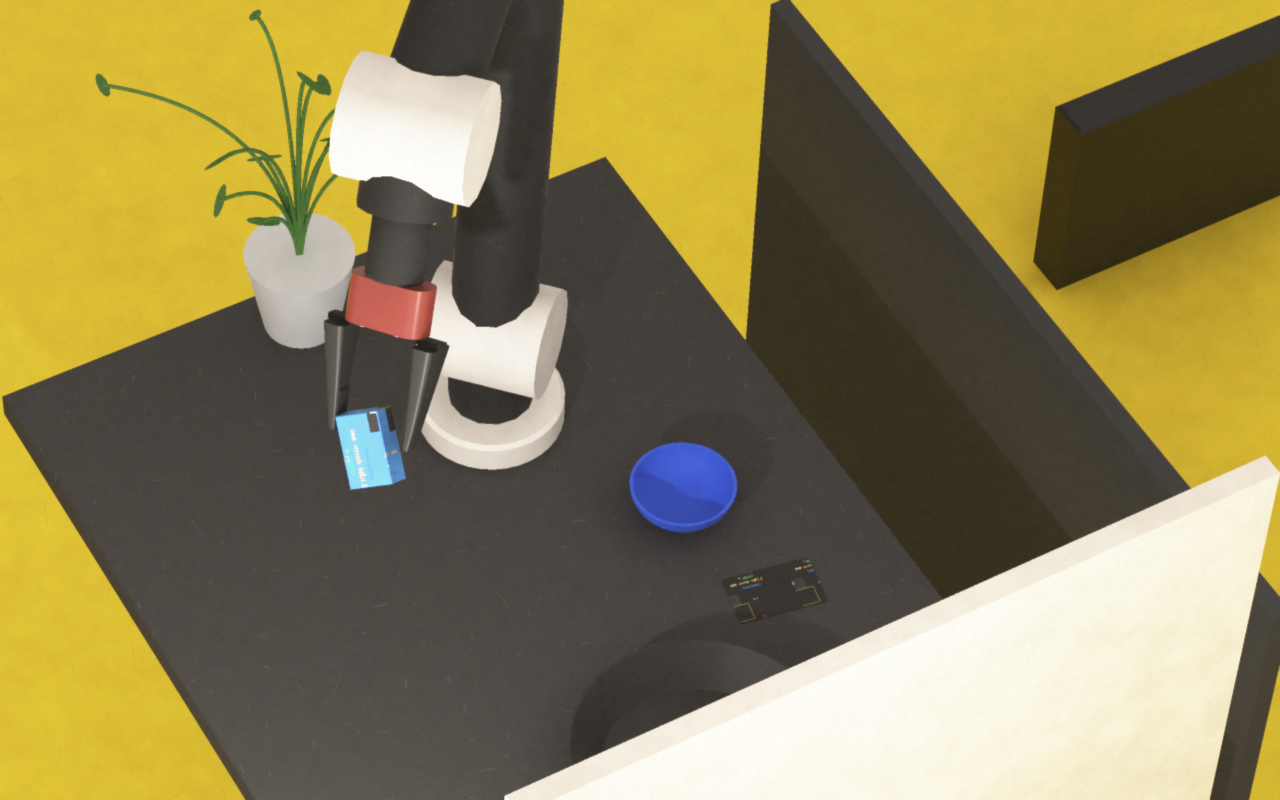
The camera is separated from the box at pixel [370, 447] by 393 centimetres.
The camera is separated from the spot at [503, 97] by 410 centimetres.
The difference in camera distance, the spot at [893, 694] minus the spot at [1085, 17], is -227 centimetres.
